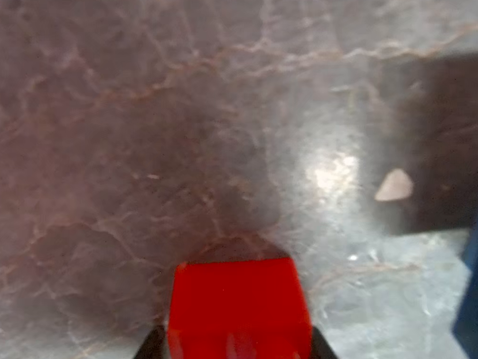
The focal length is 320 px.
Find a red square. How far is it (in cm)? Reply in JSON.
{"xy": [238, 328], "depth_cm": 7.1}
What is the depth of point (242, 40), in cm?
6.3
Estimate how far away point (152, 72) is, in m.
0.064
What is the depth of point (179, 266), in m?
0.085
